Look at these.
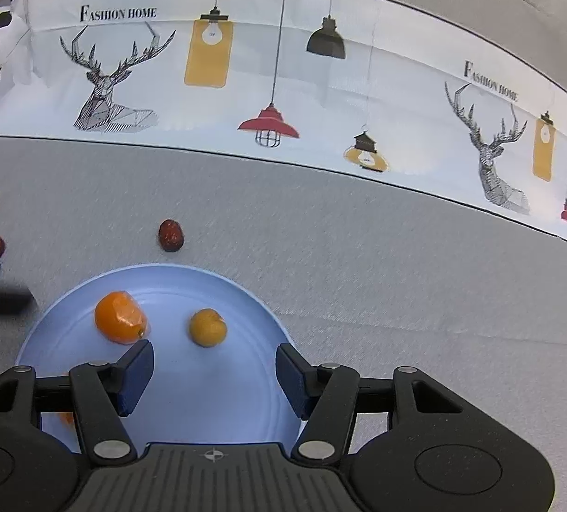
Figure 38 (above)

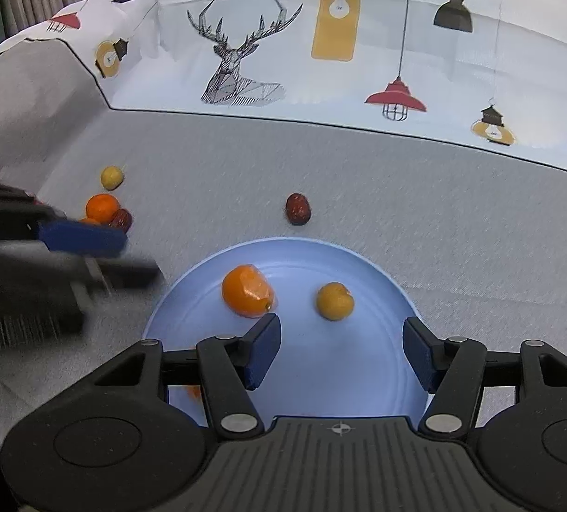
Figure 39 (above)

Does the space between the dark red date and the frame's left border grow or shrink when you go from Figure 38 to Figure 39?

grow

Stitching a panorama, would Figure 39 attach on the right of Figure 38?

no

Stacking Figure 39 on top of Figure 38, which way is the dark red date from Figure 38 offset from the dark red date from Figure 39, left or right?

left

